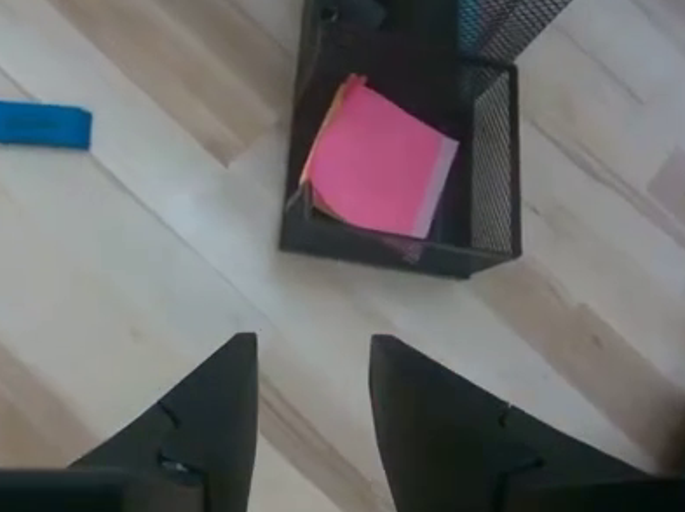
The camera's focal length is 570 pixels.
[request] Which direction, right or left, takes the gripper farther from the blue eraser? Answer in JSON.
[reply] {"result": "right"}
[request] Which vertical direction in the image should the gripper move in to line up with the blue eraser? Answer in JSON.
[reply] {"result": "up"}
